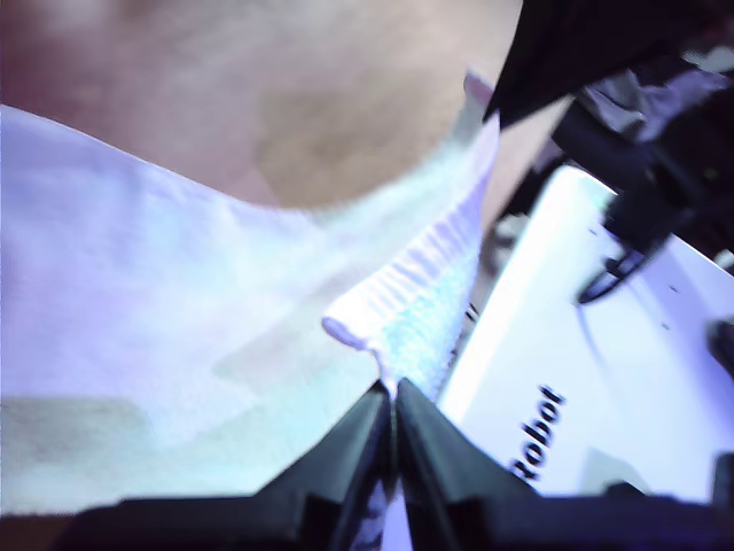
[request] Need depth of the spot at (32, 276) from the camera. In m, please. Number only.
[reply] 0.279
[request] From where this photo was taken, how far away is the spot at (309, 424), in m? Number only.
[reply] 0.288
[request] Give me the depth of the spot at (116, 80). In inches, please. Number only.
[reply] 14.5
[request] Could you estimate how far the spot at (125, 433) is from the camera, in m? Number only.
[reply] 0.254
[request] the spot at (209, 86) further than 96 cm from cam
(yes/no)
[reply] no
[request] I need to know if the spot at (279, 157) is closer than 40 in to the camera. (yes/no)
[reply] yes
